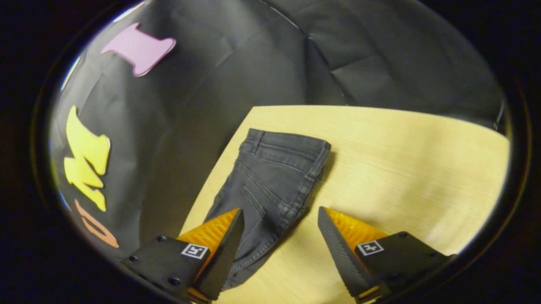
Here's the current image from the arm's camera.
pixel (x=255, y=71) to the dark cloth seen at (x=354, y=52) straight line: 41.3 cm
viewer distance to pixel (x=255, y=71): 44.4 cm
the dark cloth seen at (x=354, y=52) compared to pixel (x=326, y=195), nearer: pixel (x=326, y=195)
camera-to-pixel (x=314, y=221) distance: 14.6 cm
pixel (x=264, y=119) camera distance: 38.7 cm
